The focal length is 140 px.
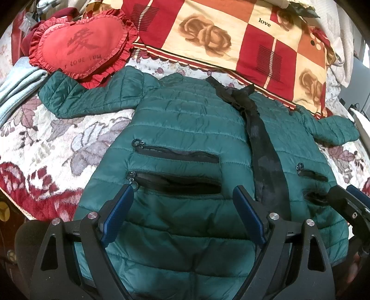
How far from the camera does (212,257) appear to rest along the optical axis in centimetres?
10.8

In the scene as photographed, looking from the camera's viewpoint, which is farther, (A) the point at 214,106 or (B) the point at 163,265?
(A) the point at 214,106

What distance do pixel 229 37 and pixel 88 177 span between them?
1.944ft

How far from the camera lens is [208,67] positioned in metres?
0.42

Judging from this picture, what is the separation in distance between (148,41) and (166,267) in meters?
0.59

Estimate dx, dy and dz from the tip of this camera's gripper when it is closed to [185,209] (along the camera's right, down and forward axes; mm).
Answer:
(2, 24, 8)

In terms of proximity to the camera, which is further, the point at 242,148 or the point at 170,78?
the point at 170,78

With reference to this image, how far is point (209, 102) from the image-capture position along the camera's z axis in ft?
0.96

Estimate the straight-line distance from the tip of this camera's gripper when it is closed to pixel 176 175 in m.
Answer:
0.04

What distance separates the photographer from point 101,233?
0.197 ft

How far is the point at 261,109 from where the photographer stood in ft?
1.10

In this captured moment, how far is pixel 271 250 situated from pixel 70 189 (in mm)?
246

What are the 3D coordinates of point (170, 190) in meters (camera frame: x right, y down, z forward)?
(-0.015, 0.043, 0.154)

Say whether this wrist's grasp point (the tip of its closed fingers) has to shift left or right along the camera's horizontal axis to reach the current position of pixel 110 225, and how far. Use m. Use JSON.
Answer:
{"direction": "left", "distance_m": 0.042}

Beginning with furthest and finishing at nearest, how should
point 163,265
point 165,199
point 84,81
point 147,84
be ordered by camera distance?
point 84,81, point 147,84, point 165,199, point 163,265

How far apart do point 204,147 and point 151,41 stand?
45.3 cm

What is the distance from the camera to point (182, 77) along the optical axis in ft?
1.33

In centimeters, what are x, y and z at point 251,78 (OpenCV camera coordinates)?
(24.9, -26.7, 42.6)

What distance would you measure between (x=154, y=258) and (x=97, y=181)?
0.11 metres

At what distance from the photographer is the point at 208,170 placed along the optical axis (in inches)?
6.66

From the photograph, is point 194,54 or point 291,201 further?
point 194,54

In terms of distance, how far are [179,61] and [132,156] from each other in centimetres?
39.9

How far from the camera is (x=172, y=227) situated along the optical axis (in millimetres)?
127

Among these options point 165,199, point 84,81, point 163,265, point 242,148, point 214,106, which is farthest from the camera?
point 84,81

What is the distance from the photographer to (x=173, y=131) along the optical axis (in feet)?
0.70

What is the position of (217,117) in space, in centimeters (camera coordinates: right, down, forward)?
(6.1, -6.1, 24.4)

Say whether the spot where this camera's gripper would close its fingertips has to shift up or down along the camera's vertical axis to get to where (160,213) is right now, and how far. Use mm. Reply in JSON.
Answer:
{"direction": "down", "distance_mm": 29}
